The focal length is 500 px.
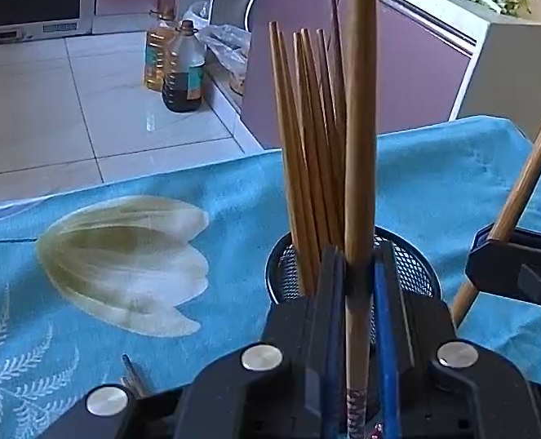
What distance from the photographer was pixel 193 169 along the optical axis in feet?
1.407

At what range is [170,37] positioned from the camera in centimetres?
181.3

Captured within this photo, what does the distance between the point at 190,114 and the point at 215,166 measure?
5.057ft

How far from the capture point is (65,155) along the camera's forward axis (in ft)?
5.270

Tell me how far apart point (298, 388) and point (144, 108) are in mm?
1932

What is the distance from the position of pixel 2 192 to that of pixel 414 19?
128.2 cm

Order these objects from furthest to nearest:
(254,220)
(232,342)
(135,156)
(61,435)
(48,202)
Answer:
1. (135,156)
2. (254,220)
3. (48,202)
4. (232,342)
5. (61,435)

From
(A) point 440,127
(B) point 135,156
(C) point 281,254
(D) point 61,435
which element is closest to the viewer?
(D) point 61,435

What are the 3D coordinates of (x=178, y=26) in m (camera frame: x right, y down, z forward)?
(-0.363, -0.704, 1.768)

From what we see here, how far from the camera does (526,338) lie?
0.343 metres

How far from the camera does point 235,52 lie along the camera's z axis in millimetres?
1674

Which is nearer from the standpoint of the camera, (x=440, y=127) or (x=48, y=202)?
(x=48, y=202)

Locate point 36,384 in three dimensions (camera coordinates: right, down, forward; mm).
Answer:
(-144, 104, 271)

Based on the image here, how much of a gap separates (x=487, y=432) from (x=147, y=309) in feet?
0.962

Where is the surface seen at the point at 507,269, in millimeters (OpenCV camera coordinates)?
(76, 19, 152)

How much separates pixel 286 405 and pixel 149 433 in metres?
0.023

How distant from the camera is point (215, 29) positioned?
1753mm

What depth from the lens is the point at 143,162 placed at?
5.411 feet

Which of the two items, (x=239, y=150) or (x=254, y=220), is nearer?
(x=254, y=220)

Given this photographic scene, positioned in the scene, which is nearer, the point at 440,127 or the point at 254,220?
the point at 254,220

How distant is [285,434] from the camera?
0.241ft

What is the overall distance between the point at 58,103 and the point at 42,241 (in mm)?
1684

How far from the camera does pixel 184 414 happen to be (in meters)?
0.073
